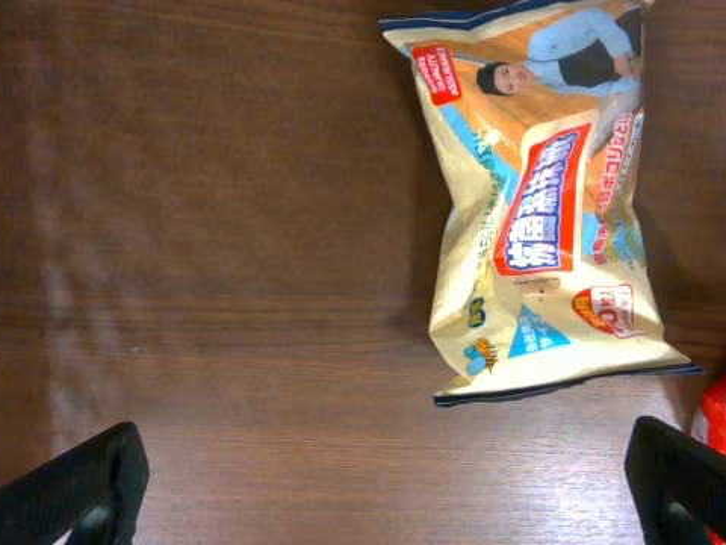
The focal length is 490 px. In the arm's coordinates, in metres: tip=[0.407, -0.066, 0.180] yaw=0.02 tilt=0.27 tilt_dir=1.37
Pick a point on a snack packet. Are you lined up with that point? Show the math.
Snack packet: pixel (545, 323)
Going straight down, the gripper lands at: (368, 268)
Gap right in the picture ≈ 0.090 m
Gap up in the picture ≈ -0.021 m
Picture right, in the arm's axes = (cos(yaw), sin(yaw)) = (cos(0.02), sin(0.02)) = (1.000, 0.020)
Picture up, in the arm's axes = (-sin(yaw), cos(yaw)) = (-0.020, 1.000)
Move = gap right × picture right + gap up × picture up = 0.090 × (1.000, 0.020) + (-0.021) × (-0.020, 1.000) = (0.090, -0.019) m
Goal = tip + move = (0.407, -0.066) + (0.090, -0.019) = (0.497, -0.085) m
Length of the move = √(0.090² + (-0.019)²) = 0.092 m
Lined up (within 0.02 m)? 0.092 ≥ 0.02, so no
